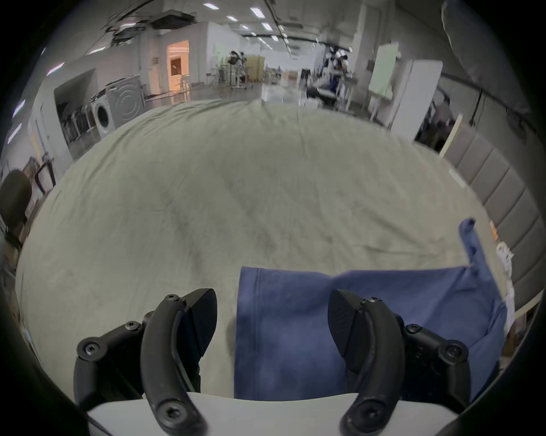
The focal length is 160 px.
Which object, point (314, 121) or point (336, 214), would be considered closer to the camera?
point (336, 214)

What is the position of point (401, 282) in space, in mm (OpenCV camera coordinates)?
(152, 75, 142)

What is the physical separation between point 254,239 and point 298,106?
2.276 ft

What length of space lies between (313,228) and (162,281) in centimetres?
17.0

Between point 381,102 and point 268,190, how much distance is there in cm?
448.8

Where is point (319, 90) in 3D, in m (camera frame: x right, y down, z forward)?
(1.015, -2.851, 2.759)

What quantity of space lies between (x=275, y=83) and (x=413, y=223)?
7.07 m

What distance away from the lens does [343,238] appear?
0.570 feet

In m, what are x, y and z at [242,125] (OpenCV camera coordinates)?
(-0.080, -0.246, 0.374)

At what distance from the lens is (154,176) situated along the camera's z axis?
0.721 ft

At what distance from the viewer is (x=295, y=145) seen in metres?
0.32

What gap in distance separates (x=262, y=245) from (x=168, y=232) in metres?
0.11

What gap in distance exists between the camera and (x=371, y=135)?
473 millimetres

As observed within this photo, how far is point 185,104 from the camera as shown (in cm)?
58.6

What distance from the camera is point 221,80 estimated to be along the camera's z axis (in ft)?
13.46

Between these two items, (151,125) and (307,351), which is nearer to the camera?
(307,351)

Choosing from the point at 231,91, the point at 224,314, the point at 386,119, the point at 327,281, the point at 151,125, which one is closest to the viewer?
the point at 224,314

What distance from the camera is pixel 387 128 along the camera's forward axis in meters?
2.50

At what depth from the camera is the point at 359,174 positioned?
0.27 metres

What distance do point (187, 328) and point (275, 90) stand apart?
546.6 centimetres

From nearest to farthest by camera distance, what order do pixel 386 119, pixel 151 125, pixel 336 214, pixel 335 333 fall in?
pixel 335 333 → pixel 336 214 → pixel 151 125 → pixel 386 119

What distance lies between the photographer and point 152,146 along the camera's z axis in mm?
291

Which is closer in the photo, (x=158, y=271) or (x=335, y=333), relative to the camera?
(x=335, y=333)
